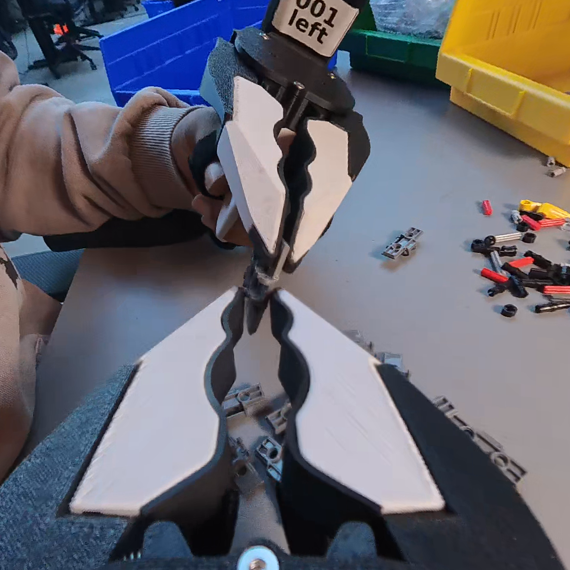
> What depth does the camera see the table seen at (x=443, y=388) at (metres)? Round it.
0.20 m.
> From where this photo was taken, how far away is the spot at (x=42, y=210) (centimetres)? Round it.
33 cm.
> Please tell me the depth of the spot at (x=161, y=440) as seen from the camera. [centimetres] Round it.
7 cm.
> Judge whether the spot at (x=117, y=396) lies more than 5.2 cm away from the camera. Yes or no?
Yes.
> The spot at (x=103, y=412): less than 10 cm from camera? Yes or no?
Yes.
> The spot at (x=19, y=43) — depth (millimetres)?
4348 mm.
